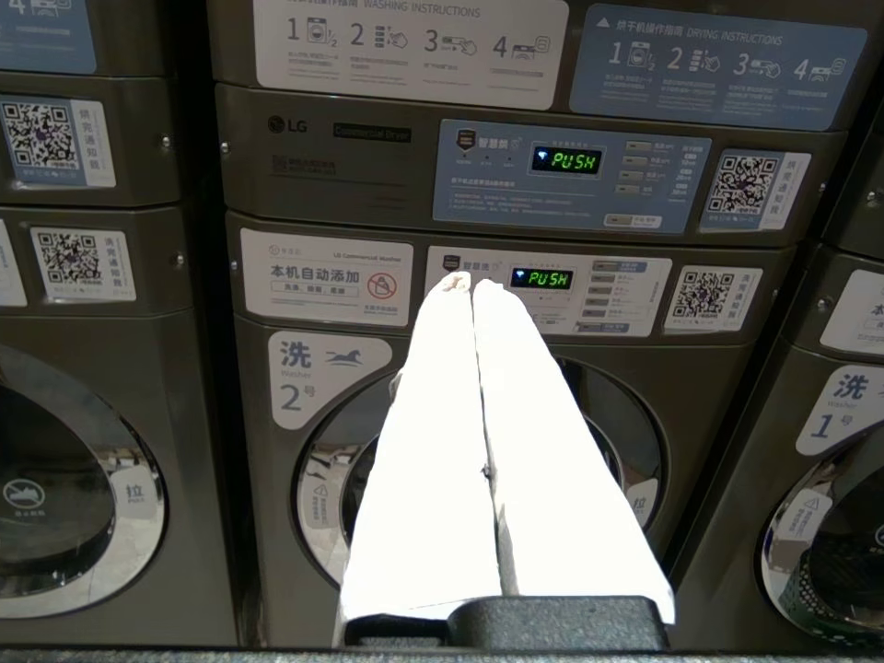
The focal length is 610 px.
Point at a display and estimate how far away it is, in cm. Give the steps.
Position in the image: (556, 159)
Opposite edges: (533, 158), (600, 162)
Size in the image = √((600 − 533)² + (162 − 158)²) = 67 px
Physical size ≈ 6.7 cm
Distance from the camera = focal length × physical size / size in the image = 610 × 6.7 / 67 = 61.0 cm
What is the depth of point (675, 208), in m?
0.631
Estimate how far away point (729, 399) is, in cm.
79.5
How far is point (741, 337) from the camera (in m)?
0.736
